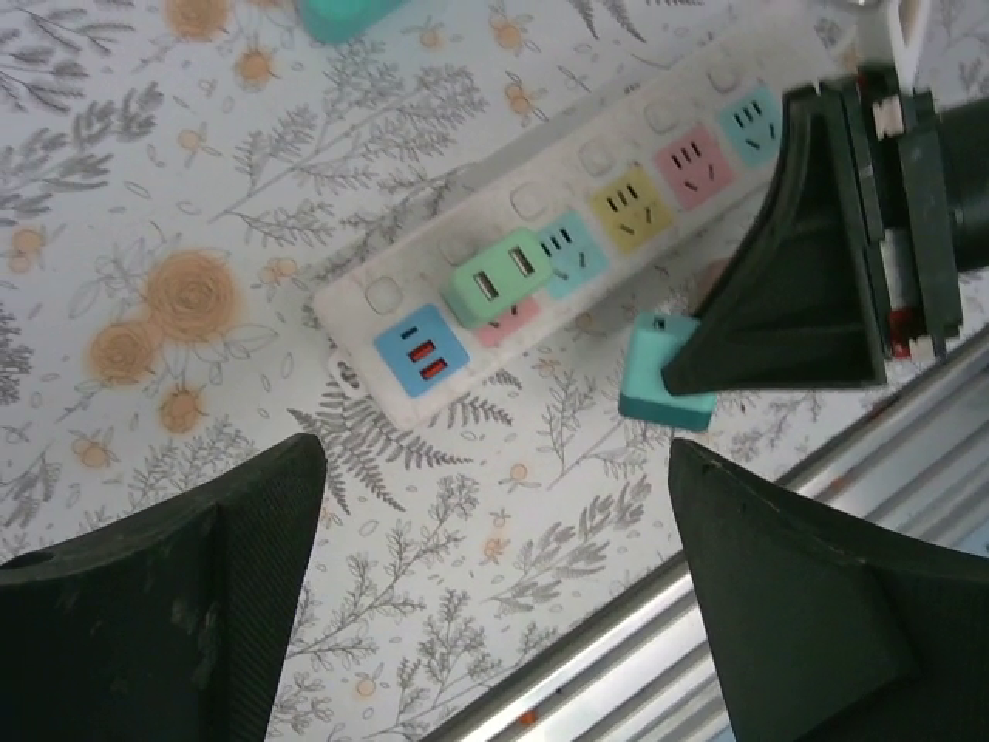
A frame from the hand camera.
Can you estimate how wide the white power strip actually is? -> From the image, the width of the white power strip is estimated at 0.075m.
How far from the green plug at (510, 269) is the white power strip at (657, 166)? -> Between the white power strip at (657, 166) and the green plug at (510, 269), the distance is 0.115m.
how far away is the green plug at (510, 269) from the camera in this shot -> The range from the camera to the green plug at (510, 269) is 0.246m.
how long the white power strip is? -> The span of the white power strip along its longest direction is 0.298m.
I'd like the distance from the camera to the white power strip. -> The depth of the white power strip is 0.305m.
